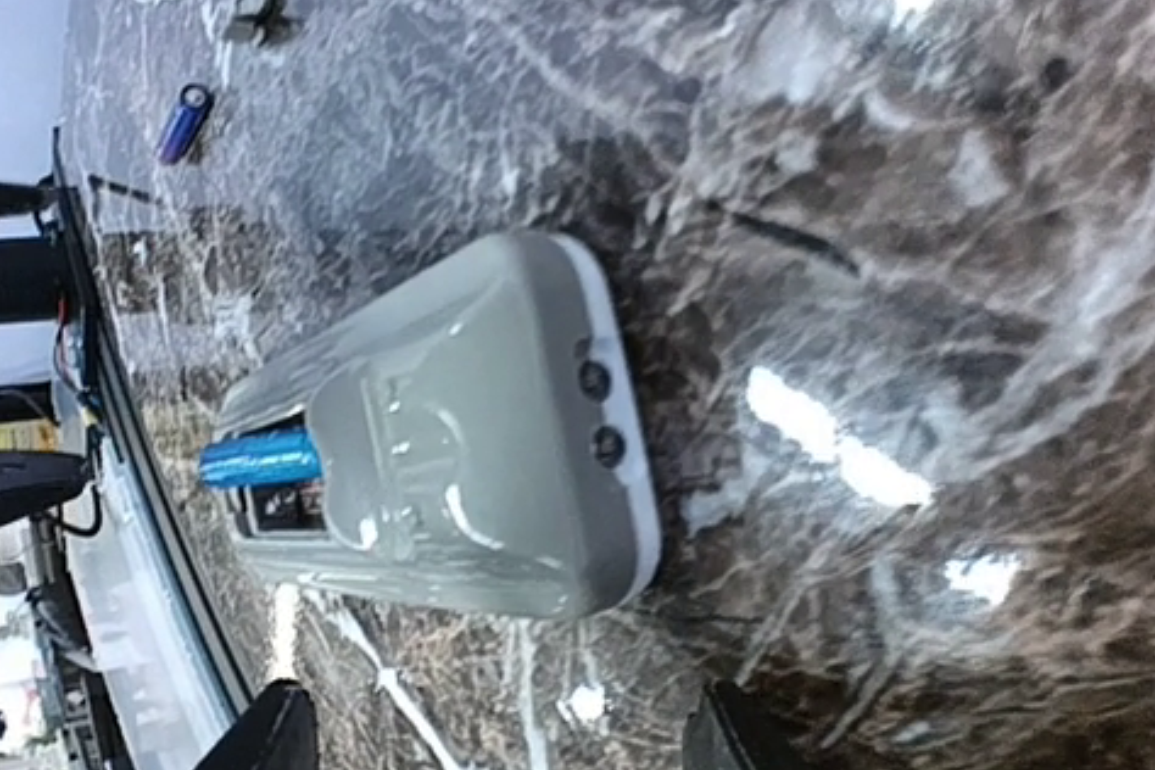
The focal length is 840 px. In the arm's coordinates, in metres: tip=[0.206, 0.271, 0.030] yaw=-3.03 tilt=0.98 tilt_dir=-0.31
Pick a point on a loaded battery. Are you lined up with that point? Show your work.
Loaded battery: pixel (259, 456)
Where the gripper would land, going straight down: (638, 665)
Gap right in the image ≈ -0.077 m
Gap up in the image ≈ 0.016 m
Image right, in the arm's axes = (cos(yaw), sin(yaw)) = (cos(-3.03), sin(-3.03)) = (-0.994, -0.111)
Image up, in the arm's axes = (-sin(yaw), cos(yaw)) = (0.111, -0.994)
Move = gap right × image right + gap up × image up = -0.077 × (-0.994, -0.111) + 0.016 × (0.111, -0.994) = (0.078, -0.007) m
Target = tip + move = (0.206, 0.271) + (0.078, -0.007) = (0.284, 0.264) m
Distance to move = √(0.078² + (-0.007)²) = 0.078 m
Lined up (within 0.02 m)? 0.078 ≥ 0.02, so no
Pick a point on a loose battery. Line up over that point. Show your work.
Loose battery: pixel (188, 120)
Where the gripper would land, going straight down: (638, 665)
Gap right in the image ≈ -0.192 m
Gap up in the image ≈ 0.093 m
Image right, in the arm's axes = (cos(yaw), sin(yaw)) = (cos(-3.03), sin(-3.03)) = (-0.994, -0.111)
Image up, in the arm's axes = (-sin(yaw), cos(yaw)) = (0.111, -0.994)
Move = gap right × image right + gap up × image up = -0.192 × (-0.994, -0.111) + 0.093 × (0.111, -0.994) = (0.201, -0.071) m
Target = tip + move = (0.206, 0.271) + (0.201, -0.071) = (0.407, 0.200) m
Distance to move = √(0.201² + (-0.071)²) = 0.213 m
Lined up already (within 0.02 m)? 0.213 ≥ 0.02, so no
